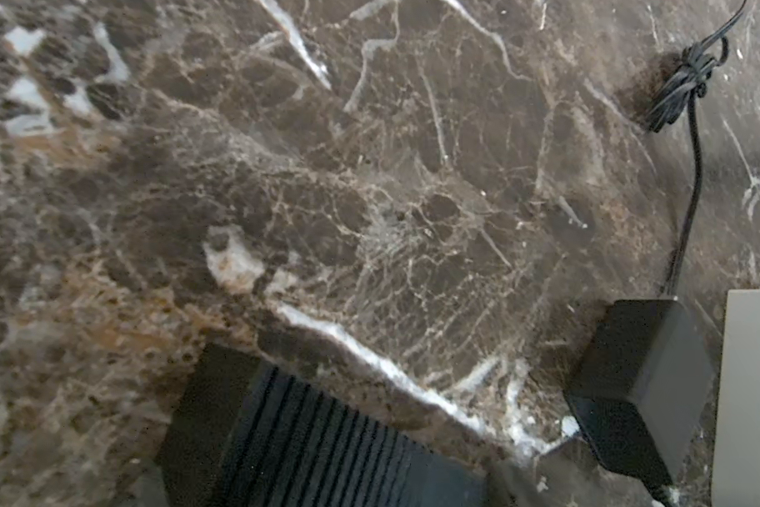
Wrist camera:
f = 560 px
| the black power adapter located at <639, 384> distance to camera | 18.2cm |
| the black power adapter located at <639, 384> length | 6.1cm |
